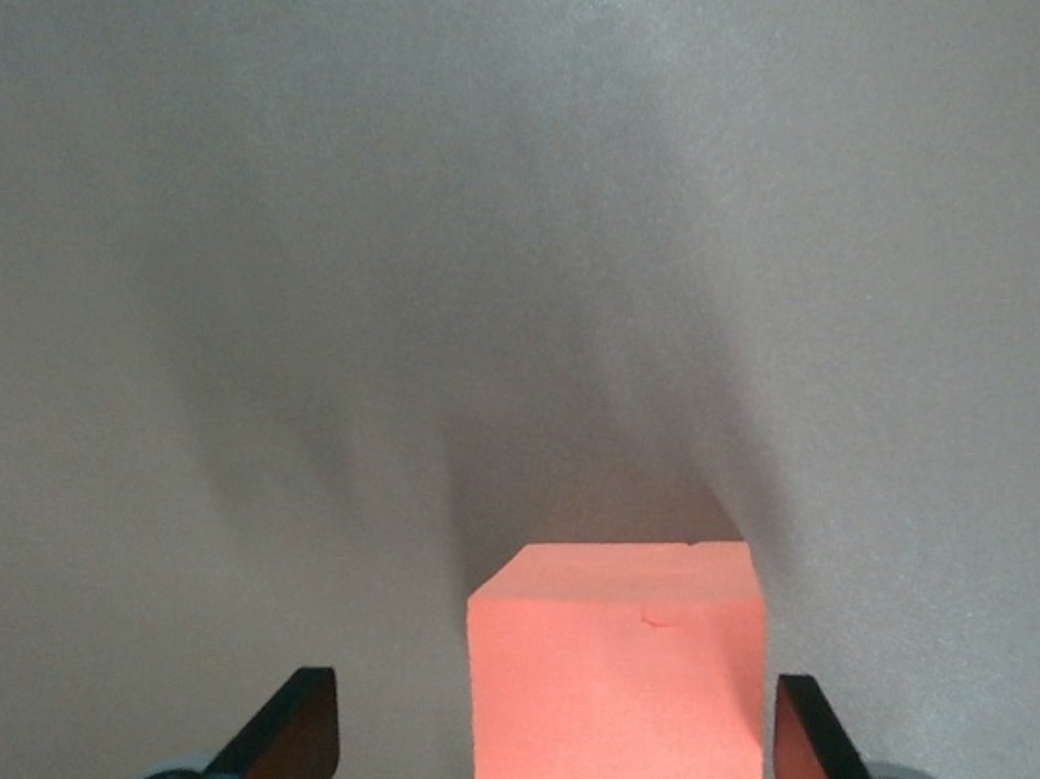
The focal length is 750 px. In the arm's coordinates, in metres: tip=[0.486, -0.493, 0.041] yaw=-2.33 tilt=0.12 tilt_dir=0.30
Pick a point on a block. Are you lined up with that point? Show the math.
Block: at (620, 705)
Spot straight below the gripper: (558, 717)
Error right in the picture ≈ 0.015 m
Error up in the picture ≈ 0.010 m
Picture right, in the arm's axes = (cos(yaw), sin(yaw)) = (cos(-2.33), sin(-2.33)) = (-0.688, -0.725)
Picture up, in the arm's axes = (-sin(yaw), cos(yaw)) = (0.725, -0.688)
Move = error right × picture right + error up × picture up = 0.015 × (-0.688, -0.725) + 0.010 × (0.725, -0.688) = (-0.003, -0.018) m
Goal = tip + move = (0.486, -0.493) + (-0.003, -0.018) = (0.483, -0.511) m
Distance to move = √((-0.003)² + (-0.018)²) = 0.018 m
Lined up (within 0.02 m)? 0.018 < 0.02, so yes
